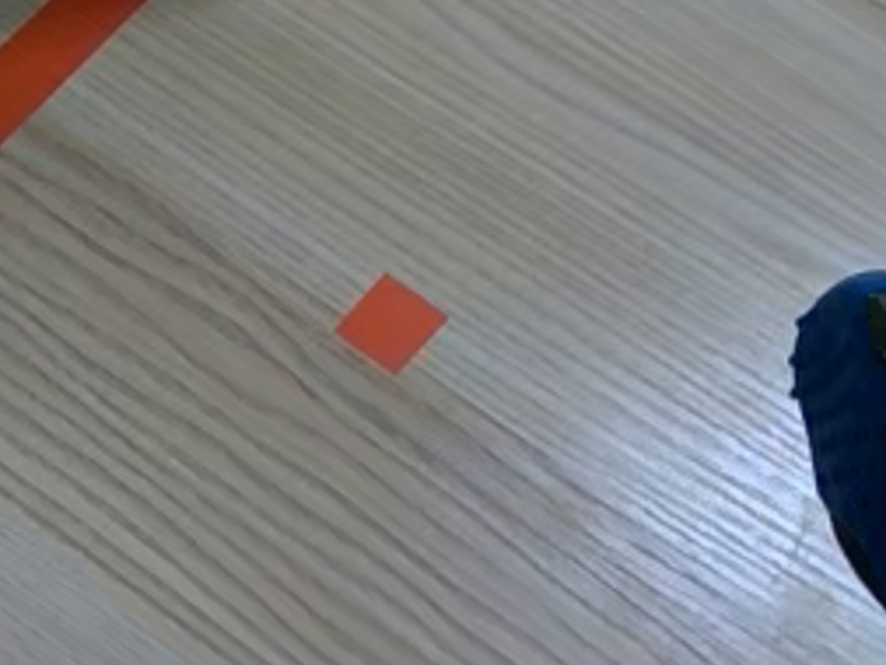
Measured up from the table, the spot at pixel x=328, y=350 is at 0.0 cm.
